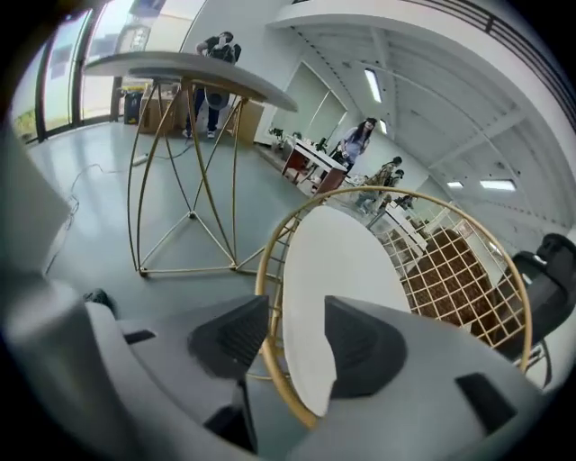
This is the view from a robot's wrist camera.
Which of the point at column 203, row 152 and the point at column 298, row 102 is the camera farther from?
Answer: The point at column 298, row 102
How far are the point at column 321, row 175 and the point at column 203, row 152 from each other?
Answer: Approximately 4.8 ft
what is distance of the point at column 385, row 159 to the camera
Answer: Approximately 15.2 ft
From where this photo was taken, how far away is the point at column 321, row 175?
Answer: Approximately 5.5 ft
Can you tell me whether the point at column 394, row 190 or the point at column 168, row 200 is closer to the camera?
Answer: The point at column 394, row 190
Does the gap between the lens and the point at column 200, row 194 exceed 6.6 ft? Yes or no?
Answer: No
